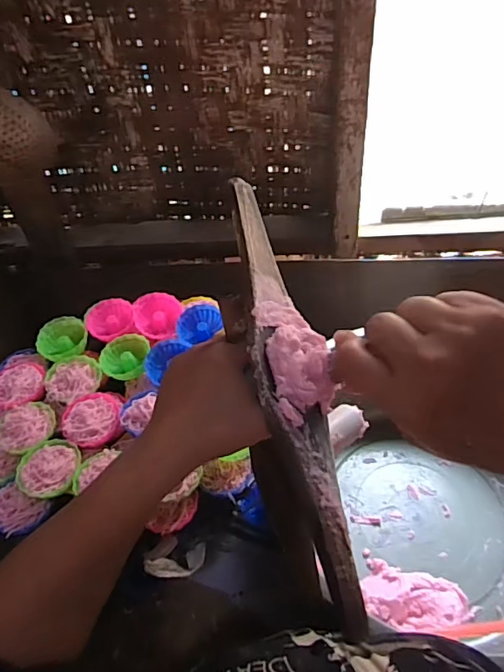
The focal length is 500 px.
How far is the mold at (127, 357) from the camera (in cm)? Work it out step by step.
Opposite edges: (99, 357), (146, 357)
Physical span ≈ 5.8 cm
Apparent span = 146 − 99 = 47 px
Distance = focal length × physical span / apparent span = 500 × 5.8 / 47 = 61.7 cm
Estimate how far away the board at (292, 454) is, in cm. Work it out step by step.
Opposite edges: (254, 194), (344, 632)
Physical span ≈ 28.1 cm
Apparent span = √((344 − 254)² + (632 − 194)²) = 447 px
Distance = focal length × physical span / apparent span = 500 × 28.1 / 447 = 31.4 cm
